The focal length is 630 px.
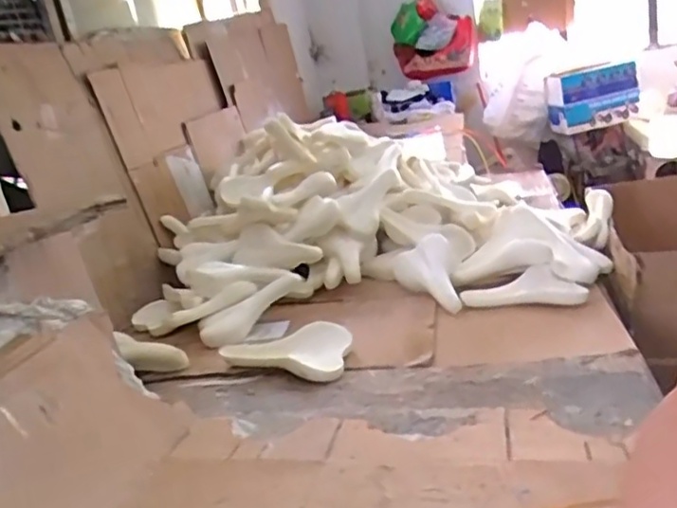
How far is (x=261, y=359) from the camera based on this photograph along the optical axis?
127.6 cm

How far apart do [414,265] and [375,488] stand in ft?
2.962

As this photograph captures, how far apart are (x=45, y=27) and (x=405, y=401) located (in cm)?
180.5

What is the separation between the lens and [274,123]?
224.1 cm

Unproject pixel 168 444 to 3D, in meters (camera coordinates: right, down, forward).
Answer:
(-0.258, 0.289, 0.947)

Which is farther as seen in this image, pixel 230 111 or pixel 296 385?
pixel 230 111

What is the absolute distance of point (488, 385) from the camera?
3.503 feet

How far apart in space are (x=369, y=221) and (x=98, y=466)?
3.598ft

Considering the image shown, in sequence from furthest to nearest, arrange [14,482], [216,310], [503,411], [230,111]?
[230,111]
[216,310]
[503,411]
[14,482]

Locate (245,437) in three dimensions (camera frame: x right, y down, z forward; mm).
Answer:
(-148, 291, 991)

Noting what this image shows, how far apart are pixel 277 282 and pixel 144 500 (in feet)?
2.559

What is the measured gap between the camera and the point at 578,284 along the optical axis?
1.393 meters

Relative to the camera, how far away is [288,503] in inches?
31.38

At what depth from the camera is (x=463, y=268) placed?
1.565 metres

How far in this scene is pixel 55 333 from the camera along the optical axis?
92.3cm

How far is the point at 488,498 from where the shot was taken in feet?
2.446

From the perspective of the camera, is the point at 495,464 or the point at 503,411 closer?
the point at 495,464

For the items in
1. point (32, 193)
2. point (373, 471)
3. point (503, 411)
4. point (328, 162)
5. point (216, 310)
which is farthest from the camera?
point (328, 162)

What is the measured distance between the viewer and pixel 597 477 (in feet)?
2.427

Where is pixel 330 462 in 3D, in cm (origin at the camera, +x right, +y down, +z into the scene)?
(-1.1, 29.1, 87.4)

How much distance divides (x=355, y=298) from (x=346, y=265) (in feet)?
0.358

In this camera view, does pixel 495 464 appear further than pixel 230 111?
No

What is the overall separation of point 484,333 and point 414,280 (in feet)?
1.200
